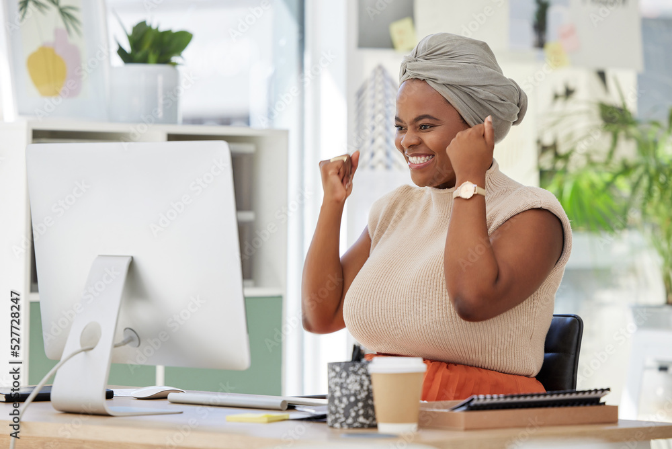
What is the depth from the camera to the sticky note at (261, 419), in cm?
329.7
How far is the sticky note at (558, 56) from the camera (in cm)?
680.7
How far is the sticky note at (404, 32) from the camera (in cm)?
664.8
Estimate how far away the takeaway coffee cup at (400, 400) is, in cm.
312.6
